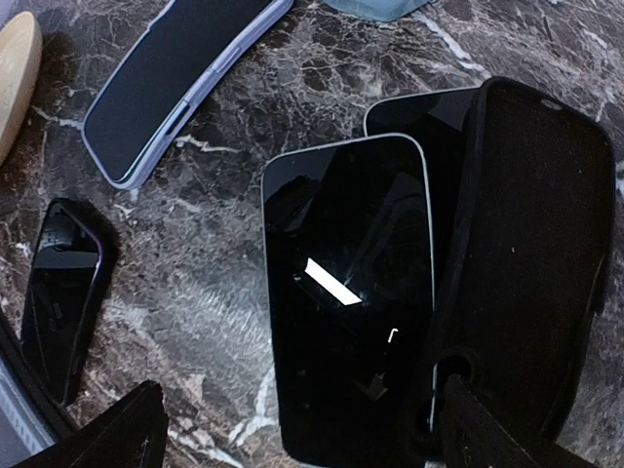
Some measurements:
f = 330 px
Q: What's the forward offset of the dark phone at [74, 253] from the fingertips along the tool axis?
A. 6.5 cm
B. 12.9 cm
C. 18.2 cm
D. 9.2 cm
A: D
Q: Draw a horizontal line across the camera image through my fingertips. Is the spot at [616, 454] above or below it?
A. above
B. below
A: B
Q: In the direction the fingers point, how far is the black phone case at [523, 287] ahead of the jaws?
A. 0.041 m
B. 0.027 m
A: B
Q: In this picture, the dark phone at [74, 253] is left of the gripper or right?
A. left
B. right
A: A
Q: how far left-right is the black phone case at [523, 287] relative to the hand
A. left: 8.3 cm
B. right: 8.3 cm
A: B
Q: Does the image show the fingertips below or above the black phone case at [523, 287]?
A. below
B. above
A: A
